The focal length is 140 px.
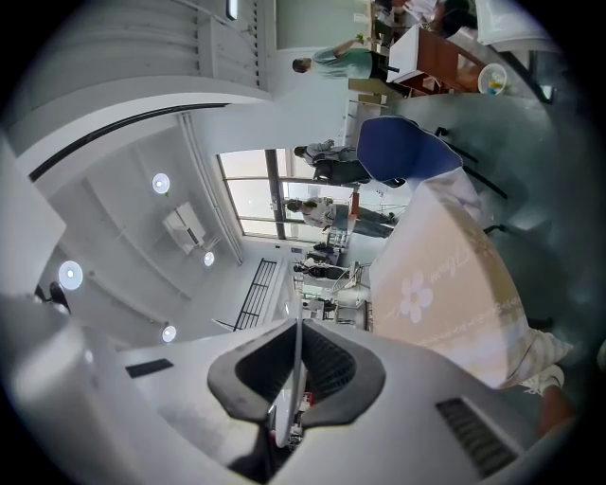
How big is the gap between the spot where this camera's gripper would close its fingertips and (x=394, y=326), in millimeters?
593

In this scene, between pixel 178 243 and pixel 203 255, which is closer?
pixel 178 243

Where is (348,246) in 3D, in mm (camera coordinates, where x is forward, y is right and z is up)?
(4410, 1421, 40)

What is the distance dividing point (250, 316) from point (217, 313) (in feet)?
4.239

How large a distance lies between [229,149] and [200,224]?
2475mm

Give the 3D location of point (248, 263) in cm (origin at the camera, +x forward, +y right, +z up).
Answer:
(601.0, -239.5, -68.4)

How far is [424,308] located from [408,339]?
0.434 feet

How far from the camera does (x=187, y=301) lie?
4.261 meters

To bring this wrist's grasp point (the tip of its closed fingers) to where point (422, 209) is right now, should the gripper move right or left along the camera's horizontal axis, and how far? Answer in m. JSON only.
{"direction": "right", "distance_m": 0.420}

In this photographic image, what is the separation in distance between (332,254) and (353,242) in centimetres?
116.2

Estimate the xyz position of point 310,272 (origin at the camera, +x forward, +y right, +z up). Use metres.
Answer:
(3.216, 0.144, -0.549)

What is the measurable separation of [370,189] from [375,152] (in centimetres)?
227.9

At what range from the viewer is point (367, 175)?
1023 millimetres

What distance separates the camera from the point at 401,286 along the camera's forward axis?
0.501 meters

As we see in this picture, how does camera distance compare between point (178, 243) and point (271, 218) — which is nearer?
point (178, 243)

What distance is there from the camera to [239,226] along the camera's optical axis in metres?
5.369

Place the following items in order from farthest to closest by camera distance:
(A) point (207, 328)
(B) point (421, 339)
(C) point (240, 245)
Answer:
1. (C) point (240, 245)
2. (A) point (207, 328)
3. (B) point (421, 339)

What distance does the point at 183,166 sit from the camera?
10.279 feet

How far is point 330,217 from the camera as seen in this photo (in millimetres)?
1855

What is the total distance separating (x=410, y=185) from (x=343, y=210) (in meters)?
1.073

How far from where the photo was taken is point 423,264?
390 mm

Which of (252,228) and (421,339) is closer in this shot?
(421,339)

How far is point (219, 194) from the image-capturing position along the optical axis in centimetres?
414.2

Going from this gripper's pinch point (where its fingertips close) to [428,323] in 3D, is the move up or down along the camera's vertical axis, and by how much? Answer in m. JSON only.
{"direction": "down", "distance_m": 0.170}

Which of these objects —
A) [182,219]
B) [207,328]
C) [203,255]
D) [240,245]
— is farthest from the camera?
[240,245]

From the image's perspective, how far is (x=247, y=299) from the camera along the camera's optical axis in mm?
4984

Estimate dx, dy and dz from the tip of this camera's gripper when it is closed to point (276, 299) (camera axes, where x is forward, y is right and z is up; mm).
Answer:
(4789, -940, -1780)
